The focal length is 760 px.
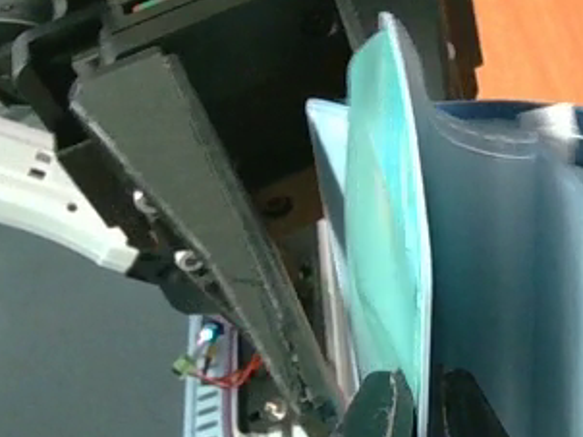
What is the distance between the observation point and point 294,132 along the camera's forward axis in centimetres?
18.3

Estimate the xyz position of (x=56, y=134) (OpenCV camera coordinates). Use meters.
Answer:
(-0.053, -0.020, 0.182)

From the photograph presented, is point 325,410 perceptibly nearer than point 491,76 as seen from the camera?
Yes

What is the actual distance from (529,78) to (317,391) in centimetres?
47.2

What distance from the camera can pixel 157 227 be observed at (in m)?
0.18

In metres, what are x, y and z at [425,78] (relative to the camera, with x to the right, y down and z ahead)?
(0.026, -0.027, 0.145)

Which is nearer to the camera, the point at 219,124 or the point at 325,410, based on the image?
the point at 325,410

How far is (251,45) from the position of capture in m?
0.16

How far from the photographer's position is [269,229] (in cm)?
20.0

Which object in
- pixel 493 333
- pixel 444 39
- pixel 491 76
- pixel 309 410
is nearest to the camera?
pixel 493 333

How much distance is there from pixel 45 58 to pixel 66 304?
593 mm

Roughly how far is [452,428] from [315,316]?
1.563ft

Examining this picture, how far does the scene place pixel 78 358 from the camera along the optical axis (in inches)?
27.30

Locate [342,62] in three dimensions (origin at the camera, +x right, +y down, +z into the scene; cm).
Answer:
(1.2, -3.6, 17.2)

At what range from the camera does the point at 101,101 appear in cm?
15.0

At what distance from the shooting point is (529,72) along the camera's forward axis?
21.49 inches

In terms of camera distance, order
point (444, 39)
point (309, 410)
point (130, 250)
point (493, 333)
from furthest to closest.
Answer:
point (130, 250), point (444, 39), point (309, 410), point (493, 333)

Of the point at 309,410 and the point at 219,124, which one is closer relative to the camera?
the point at 309,410

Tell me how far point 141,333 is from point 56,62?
508 mm

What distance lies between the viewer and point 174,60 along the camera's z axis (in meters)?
0.15

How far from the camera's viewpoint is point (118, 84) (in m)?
0.15

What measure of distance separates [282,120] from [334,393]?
0.242ft

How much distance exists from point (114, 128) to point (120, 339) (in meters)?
0.55
